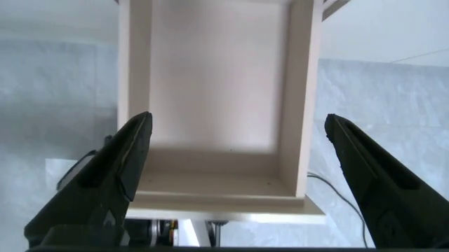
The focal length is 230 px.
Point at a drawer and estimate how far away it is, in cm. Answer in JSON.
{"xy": [234, 117], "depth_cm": 54.5}
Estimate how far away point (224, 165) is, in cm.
56.1
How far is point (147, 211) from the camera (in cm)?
38.7
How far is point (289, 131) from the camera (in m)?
0.486
